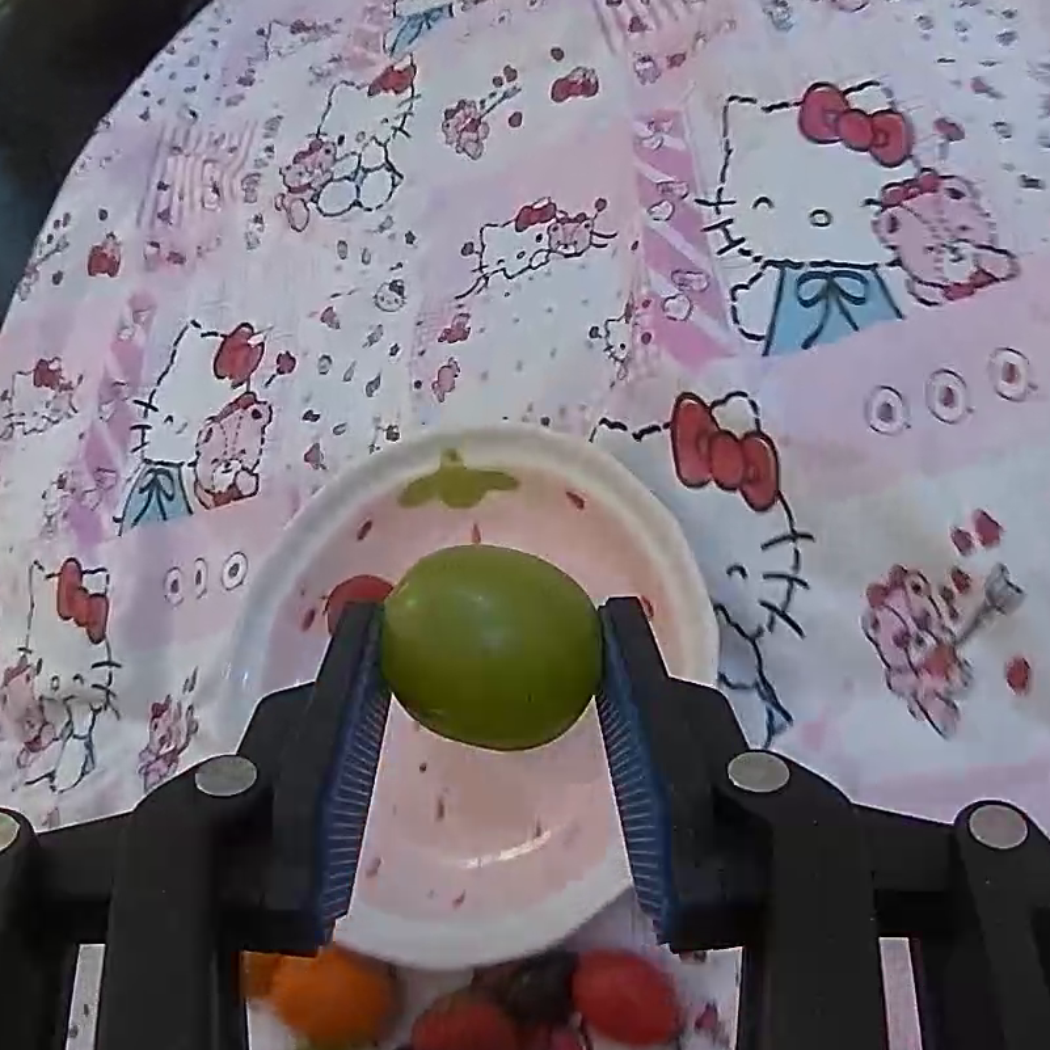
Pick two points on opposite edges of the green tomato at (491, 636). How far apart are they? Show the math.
True size ≈ 3.0 cm
Opposite edges: (468, 743), (511, 549)
Size in the image = √((511 - 468)² + (743 - 549)²) = 199 px
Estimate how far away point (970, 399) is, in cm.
22.7
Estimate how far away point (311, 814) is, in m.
0.072
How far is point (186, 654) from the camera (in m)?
0.348
